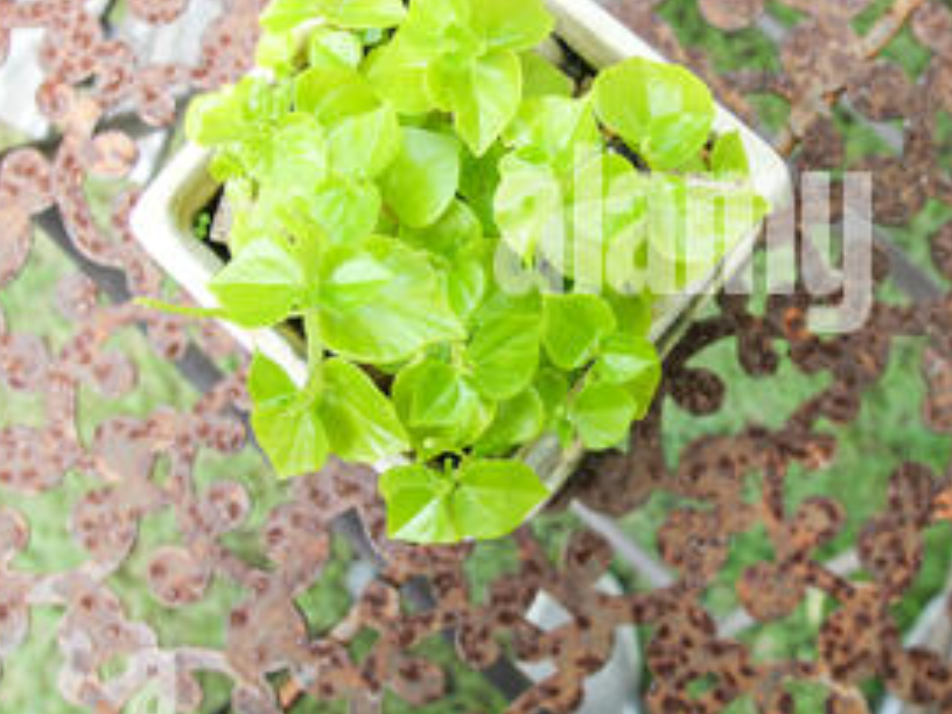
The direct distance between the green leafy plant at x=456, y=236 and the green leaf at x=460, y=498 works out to 5 cm.
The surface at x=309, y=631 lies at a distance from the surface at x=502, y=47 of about 23 cm.
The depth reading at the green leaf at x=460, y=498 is 44 cm.
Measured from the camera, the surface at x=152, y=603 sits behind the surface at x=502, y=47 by 17 cm.
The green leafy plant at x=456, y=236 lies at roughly 43 cm from the camera.
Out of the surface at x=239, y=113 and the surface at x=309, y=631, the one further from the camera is the surface at x=309, y=631.
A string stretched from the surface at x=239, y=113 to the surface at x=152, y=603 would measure 20 cm.
